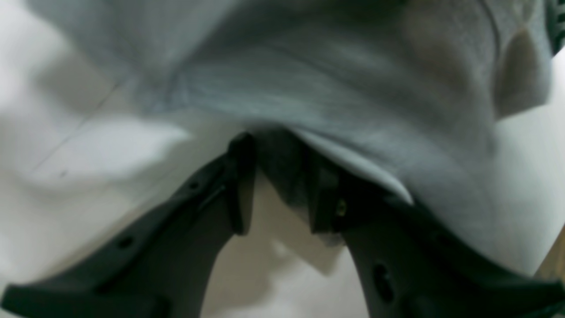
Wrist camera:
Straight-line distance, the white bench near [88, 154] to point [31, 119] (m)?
0.024 m.

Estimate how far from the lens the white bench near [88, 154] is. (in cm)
9.8 cm.

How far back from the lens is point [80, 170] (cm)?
9.7 cm.

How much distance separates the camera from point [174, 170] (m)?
0.104 m.

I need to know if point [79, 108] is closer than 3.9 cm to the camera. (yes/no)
No.

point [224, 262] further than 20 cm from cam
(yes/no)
No.

